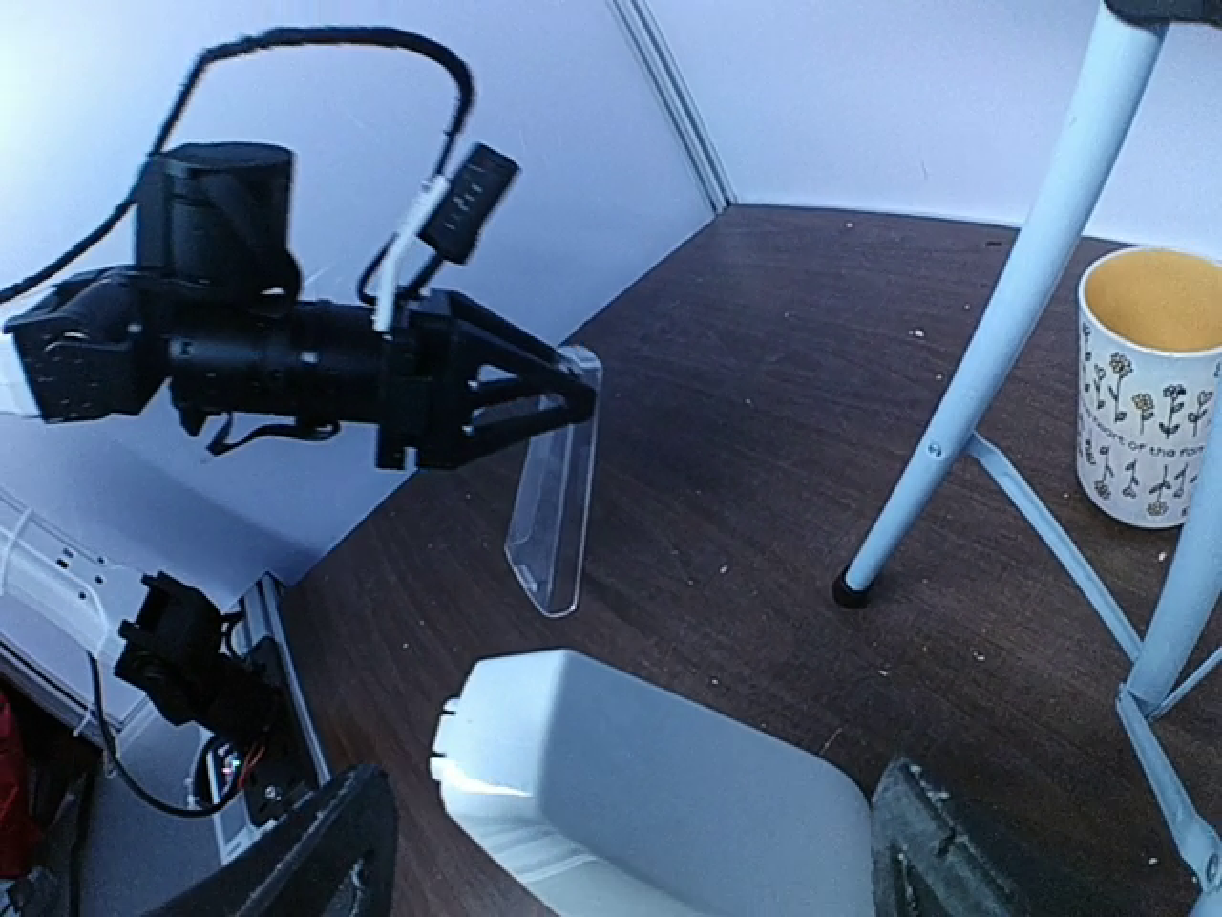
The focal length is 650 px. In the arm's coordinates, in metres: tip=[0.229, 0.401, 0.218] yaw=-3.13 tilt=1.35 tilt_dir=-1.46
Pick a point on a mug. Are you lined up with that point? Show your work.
Mug: at (1148, 300)
Where the gripper would land if lowered vertically: (761, 889)
Error right in the picture ≈ 0.240 m
Error up in the picture ≈ 0.197 m
Picture right, in the arm's axes = (cos(yaw), sin(yaw)) = (cos(-3.13), sin(-3.13)) = (-1.000, -0.012)
Picture up, in the arm's axes = (-sin(yaw), cos(yaw)) = (0.012, -1.000)
Move = error right * picture right + error up * picture up = 0.240 * (-1.000, -0.012) + 0.197 * (0.012, -1.000) = (-0.238, -0.200) m
New position = tip + move = (0.229, 0.401) + (-0.238, -0.200) = (-0.009, 0.201) m
Length of the move = sqrt((-0.238)^2 + (-0.200)^2) = 0.311 m
Lined up (within 0.02 m)? 0.311 >= 0.02, so no
